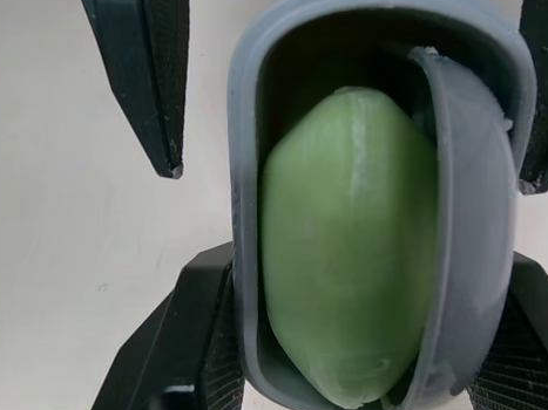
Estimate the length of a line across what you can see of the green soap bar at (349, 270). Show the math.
True span ≈ 4.4 cm
Opposite edges: (349, 89), (349, 408)
Apparent span = 408 - 89 = 319 px
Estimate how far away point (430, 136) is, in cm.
6.2
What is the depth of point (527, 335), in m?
0.061
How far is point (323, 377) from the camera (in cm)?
6.3
